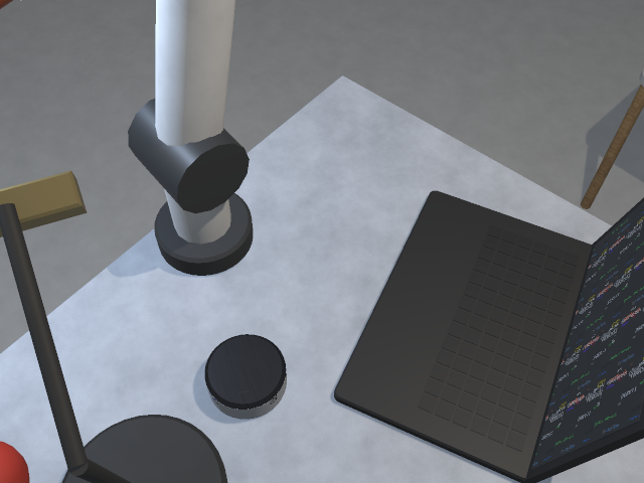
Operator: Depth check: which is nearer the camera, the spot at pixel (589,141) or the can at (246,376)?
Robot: can at (246,376)
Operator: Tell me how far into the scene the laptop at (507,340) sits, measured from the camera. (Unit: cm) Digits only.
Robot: 76.0
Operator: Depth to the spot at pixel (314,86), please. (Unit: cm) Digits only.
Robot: 216.4
